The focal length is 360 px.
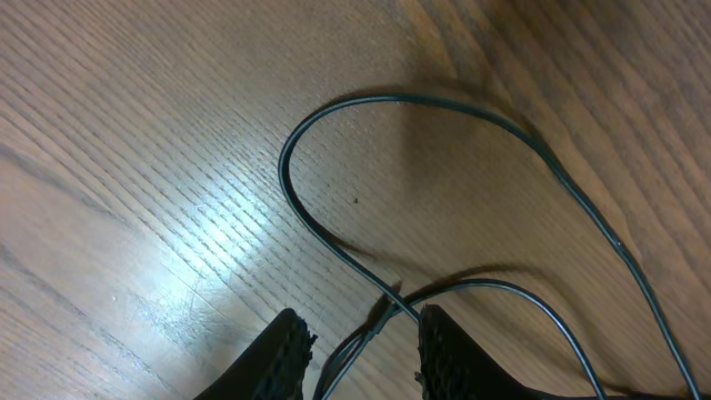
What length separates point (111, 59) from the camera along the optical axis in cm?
18.4

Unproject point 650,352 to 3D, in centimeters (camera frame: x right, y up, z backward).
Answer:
(19.0, -9.9, -23.1)

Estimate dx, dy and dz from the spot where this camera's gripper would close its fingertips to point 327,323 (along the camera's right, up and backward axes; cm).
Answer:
(-1.8, -4.2, -12.6)

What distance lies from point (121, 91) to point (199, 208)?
0.072 metres

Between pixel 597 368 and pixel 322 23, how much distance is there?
10.62 inches

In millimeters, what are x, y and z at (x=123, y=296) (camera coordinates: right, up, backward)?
(-141, -57, -215)

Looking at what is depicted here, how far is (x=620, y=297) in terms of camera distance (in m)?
0.222

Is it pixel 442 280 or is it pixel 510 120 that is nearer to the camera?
pixel 510 120

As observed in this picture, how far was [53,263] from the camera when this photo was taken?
8.23 inches

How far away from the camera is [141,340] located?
0.728ft

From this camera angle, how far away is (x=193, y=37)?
0.599ft

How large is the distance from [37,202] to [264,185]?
0.129 metres

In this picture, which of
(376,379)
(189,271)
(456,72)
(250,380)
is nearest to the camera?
(250,380)

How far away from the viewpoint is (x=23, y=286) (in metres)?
0.212

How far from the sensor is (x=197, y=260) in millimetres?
210

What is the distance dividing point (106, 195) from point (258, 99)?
0.102 metres

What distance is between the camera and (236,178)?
0.654 feet

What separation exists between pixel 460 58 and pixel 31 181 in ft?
0.797

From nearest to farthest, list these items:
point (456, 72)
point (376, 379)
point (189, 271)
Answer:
1. point (456, 72)
2. point (189, 271)
3. point (376, 379)

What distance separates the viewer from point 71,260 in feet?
0.685

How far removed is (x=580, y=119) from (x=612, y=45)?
0.040 m

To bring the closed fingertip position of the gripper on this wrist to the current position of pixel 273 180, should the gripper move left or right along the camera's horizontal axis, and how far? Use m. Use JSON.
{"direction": "left", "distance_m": 0.046}

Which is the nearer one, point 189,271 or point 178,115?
point 178,115

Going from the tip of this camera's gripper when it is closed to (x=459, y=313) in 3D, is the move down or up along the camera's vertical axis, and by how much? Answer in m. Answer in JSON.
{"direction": "down", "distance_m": 0.036}

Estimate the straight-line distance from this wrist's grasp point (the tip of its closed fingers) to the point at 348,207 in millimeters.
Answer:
114

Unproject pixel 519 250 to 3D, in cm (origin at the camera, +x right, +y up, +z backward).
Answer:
(9.6, -3.0, -21.3)

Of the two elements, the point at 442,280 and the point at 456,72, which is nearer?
the point at 456,72
